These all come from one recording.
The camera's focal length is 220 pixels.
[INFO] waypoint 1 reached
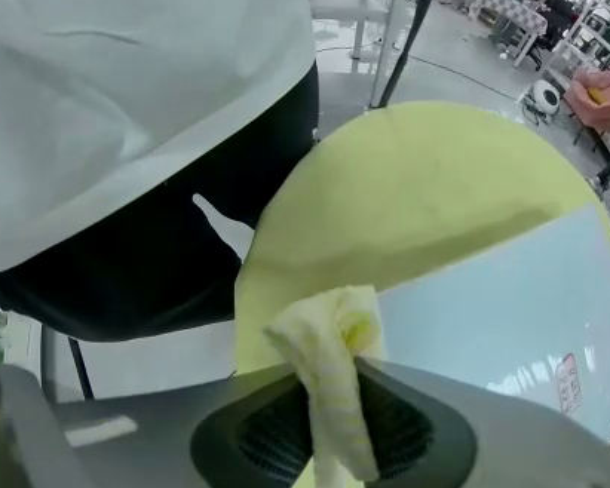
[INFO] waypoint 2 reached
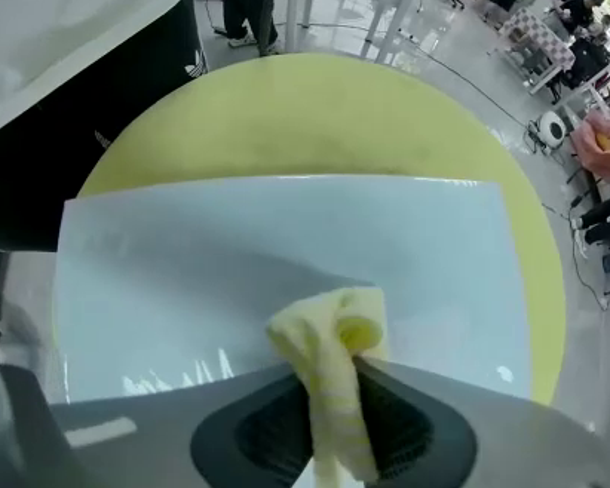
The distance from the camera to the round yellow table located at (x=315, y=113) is 0.20 m.
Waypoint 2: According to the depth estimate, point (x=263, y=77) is 0.21 m from the camera.
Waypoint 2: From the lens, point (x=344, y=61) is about 0.23 m away.
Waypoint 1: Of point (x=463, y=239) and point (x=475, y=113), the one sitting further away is point (x=475, y=113).
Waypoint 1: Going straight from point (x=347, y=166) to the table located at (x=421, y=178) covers 0.08 m.
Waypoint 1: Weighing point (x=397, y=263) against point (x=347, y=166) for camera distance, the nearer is point (x=397, y=263).
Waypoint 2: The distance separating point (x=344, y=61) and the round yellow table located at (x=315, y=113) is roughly 0.10 m.
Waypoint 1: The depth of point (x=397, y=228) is 0.19 m.
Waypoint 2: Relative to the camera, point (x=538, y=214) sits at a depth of 0.21 m.
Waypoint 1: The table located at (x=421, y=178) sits 0.20 m from the camera.
